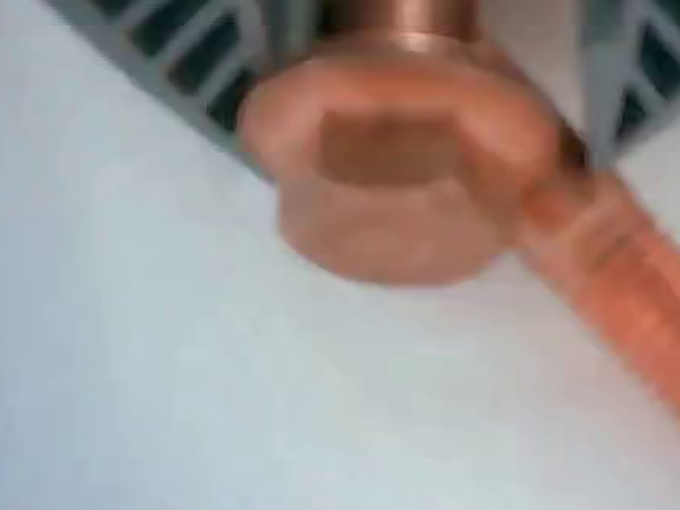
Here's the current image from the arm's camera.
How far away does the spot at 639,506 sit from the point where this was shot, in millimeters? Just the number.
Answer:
133
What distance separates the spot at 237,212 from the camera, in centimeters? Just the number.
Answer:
13
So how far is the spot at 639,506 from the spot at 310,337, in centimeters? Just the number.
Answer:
7
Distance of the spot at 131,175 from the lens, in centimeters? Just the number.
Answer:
13
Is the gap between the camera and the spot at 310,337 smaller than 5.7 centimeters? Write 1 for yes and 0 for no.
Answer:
0
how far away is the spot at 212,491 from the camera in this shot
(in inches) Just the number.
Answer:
6
